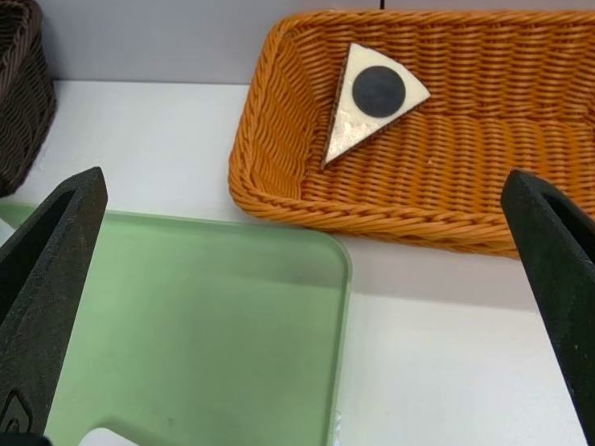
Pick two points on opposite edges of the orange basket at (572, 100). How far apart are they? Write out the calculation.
Physical size ≈ 18.1 cm
Opposite edges: (486, 252), (487, 12)
Size in pixels = sqrt((487 - 486)^2 + (252 - 12)^2) = 240 px
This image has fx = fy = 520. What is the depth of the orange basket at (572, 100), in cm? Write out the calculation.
Distance from the camera = focal length * physical size / size in pixels = 520 * 18.1 / 240 = 39.2 cm
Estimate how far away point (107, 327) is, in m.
0.401
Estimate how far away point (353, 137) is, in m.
0.395
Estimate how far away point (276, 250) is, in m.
0.412
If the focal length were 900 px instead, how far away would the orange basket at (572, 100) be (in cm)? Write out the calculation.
Distance from the camera = focal length * physical size / size in pixels = 900 * 18.1 / 240 = 67.9 cm
